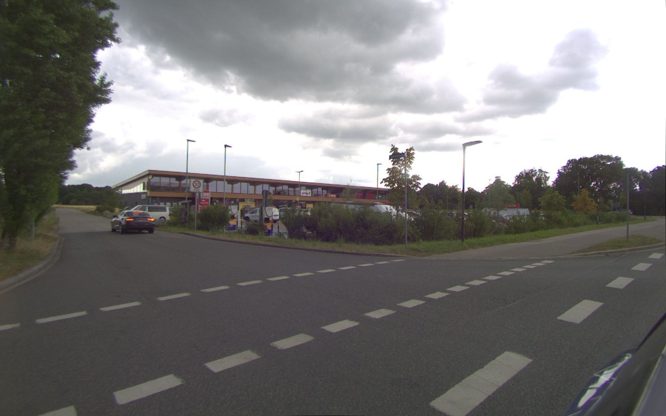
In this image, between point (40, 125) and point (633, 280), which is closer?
point (633, 280)

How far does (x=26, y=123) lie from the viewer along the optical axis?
391 inches

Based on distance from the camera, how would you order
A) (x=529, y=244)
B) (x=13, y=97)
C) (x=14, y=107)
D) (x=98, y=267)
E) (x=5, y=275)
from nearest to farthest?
(x=5, y=275) → (x=98, y=267) → (x=13, y=97) → (x=14, y=107) → (x=529, y=244)

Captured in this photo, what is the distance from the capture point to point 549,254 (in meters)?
11.0

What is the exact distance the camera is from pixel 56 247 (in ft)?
42.2

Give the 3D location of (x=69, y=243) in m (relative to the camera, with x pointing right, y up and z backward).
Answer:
(-11.23, -1.64, -14.93)

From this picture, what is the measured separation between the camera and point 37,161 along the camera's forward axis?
32.7 ft

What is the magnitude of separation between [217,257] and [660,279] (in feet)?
35.5

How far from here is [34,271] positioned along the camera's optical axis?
8.35 metres

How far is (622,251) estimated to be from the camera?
1145 cm

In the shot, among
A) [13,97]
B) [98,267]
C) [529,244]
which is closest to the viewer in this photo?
[98,267]

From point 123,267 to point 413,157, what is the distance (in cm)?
1452

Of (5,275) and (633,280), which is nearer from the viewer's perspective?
(633,280)

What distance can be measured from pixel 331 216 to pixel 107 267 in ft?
37.8

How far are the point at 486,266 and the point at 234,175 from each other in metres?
71.5

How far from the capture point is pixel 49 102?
1010 centimetres

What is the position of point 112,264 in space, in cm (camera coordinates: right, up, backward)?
(-595, -160, -948)

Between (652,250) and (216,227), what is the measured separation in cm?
2141

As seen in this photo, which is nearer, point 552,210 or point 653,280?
point 653,280

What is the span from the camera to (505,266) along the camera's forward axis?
863 centimetres

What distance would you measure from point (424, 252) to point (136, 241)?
12678mm

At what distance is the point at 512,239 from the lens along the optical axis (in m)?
15.9

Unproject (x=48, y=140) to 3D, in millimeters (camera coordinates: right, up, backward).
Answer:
(-8289, 1811, -10192)
